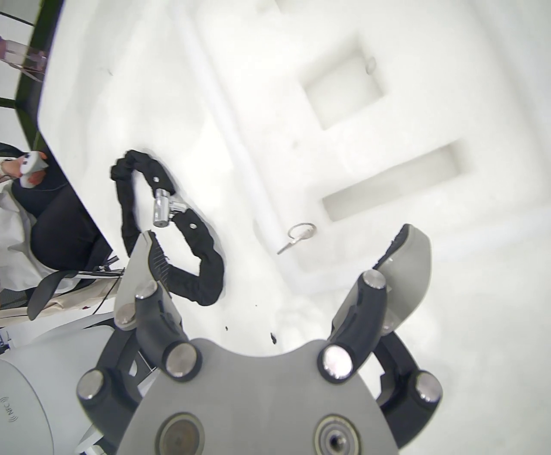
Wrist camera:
Need to know the nearer one: the spot at pixel (351, 89) or the spot at pixel (224, 342).
the spot at pixel (351, 89)
Guess how far the spot at pixel (385, 277) is from the lens. (in millimeters)
80 mm
Of the two, the spot at pixel (396, 130) and the spot at pixel (103, 95), which one is farther back?
the spot at pixel (103, 95)
Find the depth of the spot at pixel (406, 298). (in millimeters)
78 mm
Say the depth of the spot at pixel (478, 108). (in millimeters)
111 mm
What is the true 3D distance from the spot at pixel (385, 277) to the spot at pixel (396, 130) (millimeters)?
109 mm
how far apart the spot at pixel (478, 108) and the spot at pixel (103, 95)
(in millimeters)
460 mm
